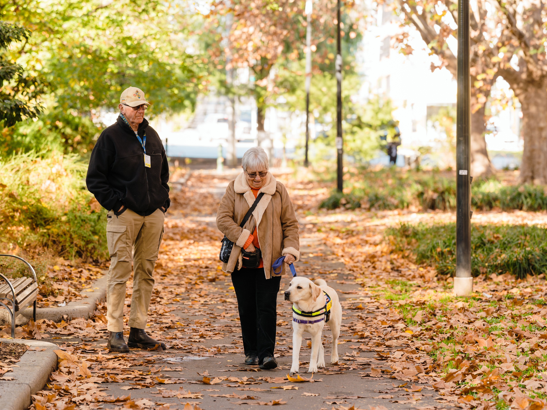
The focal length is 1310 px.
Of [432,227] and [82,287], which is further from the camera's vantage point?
[432,227]

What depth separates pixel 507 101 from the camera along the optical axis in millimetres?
35142

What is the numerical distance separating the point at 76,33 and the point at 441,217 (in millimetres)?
9999

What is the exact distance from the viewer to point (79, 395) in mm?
9418

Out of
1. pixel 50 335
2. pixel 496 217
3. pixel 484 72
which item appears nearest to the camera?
pixel 50 335

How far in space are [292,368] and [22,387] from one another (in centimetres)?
264

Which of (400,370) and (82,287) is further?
(82,287)

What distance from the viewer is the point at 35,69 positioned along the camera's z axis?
25675 millimetres

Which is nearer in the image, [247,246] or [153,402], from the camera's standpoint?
[153,402]

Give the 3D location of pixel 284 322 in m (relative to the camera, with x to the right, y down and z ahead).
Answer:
(0.12, 1.33, 14.88)

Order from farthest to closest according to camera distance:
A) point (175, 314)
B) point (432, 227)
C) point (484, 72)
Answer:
point (484, 72) → point (432, 227) → point (175, 314)

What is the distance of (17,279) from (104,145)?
2064mm

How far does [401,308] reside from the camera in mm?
15504

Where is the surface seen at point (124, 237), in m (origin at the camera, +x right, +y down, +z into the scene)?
(-1.35, 0.30, 11.89)

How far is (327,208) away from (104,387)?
26.5 meters

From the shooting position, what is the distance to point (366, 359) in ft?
38.5

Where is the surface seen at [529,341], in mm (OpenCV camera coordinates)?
(2360, 1263, 12108)

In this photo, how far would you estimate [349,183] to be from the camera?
1692 inches

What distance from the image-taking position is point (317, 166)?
180 feet

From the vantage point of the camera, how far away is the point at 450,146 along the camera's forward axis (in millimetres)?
49924

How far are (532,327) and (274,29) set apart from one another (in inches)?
1262

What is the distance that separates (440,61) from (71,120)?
11666 millimetres

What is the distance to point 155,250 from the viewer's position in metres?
12.5
